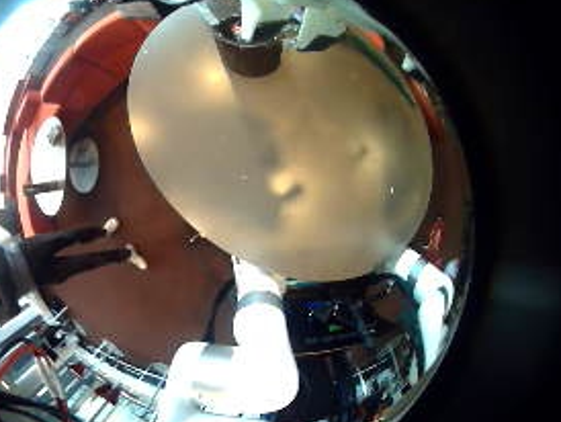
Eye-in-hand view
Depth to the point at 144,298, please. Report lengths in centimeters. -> 99.9 centimeters
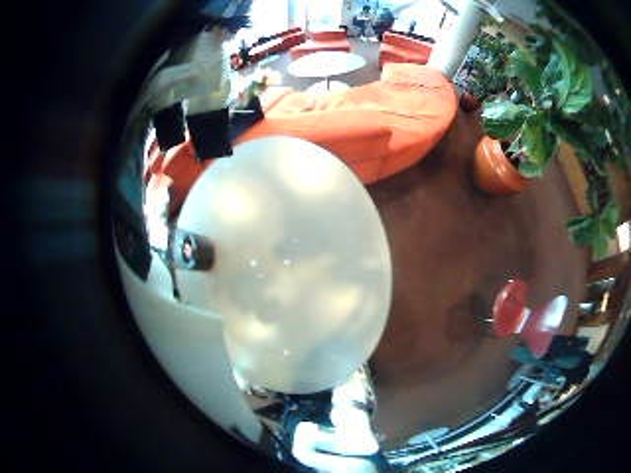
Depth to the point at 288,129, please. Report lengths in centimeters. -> 61.9 centimeters
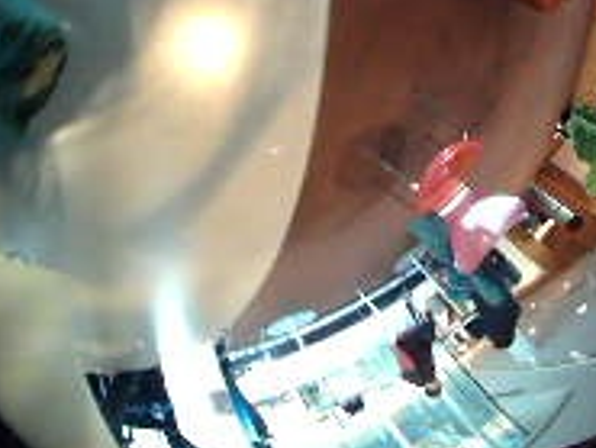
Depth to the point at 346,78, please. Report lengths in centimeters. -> 86.2 centimeters
